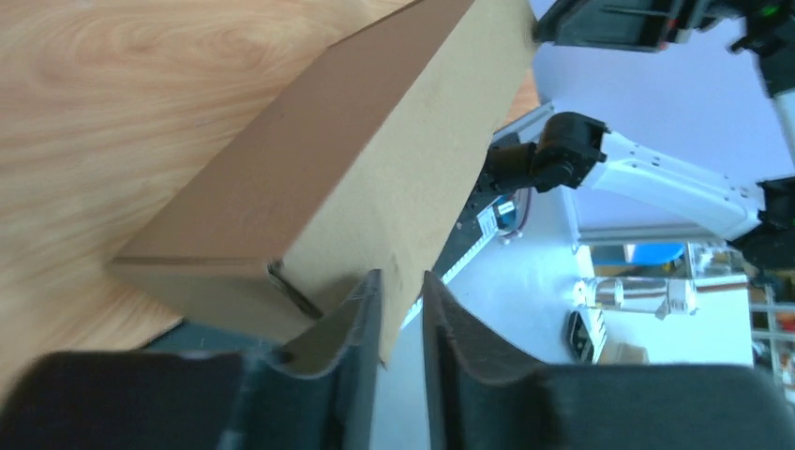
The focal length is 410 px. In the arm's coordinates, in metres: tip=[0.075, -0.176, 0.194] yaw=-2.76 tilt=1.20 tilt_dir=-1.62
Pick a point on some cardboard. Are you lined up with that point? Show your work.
Cardboard: at (323, 201)
Where the gripper would land if it went straight down: (378, 276)
Offset right in the picture ≈ -0.027 m
Offset up in the picture ≈ 0.026 m
Picture right, in the arm's axes = (cos(yaw), sin(yaw)) = (cos(-2.76), sin(-2.76)) = (-0.928, -0.372)
Picture up, in the arm's axes = (-sin(yaw), cos(yaw)) = (0.372, -0.928)
Move = offset right × picture right + offset up × picture up = -0.027 × (-0.928, -0.372) + 0.026 × (0.372, -0.928) = (0.035, -0.014) m
New position = tip + move = (0.075, -0.176) + (0.035, -0.014) = (0.110, -0.190) m
Distance to move = √(0.035² + (-0.014)²) = 0.038 m
Lined up (within 0.02 m)? 0.038 ≥ 0.02, so no
